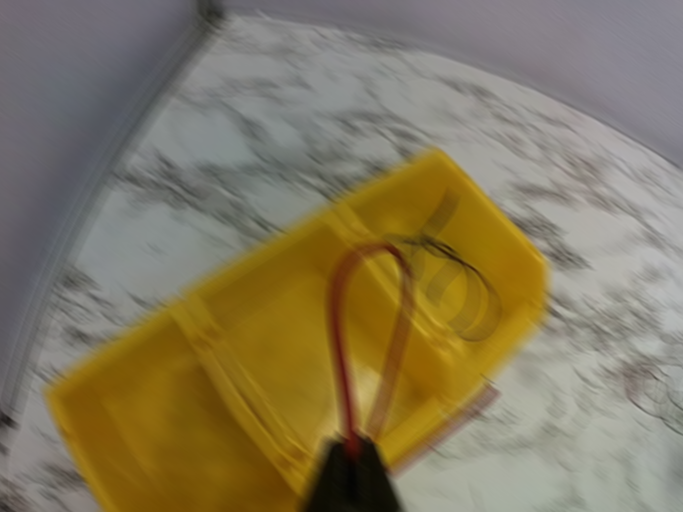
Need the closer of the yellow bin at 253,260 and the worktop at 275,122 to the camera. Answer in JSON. {"value": "yellow bin"}
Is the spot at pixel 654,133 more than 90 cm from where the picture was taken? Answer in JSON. {"value": false}
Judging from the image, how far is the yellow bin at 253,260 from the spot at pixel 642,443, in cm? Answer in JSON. {"value_cm": 45.1}
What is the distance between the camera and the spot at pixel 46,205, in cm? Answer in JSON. {"value_cm": 32.3}
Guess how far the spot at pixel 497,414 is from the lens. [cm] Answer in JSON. {"value_cm": 29.1}
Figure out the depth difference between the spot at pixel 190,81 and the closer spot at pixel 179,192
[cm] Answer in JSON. {"value_cm": 7.3}
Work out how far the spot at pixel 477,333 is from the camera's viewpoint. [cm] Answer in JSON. {"value_cm": 31.0}
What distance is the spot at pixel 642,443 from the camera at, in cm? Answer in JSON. {"value_cm": 28.7}
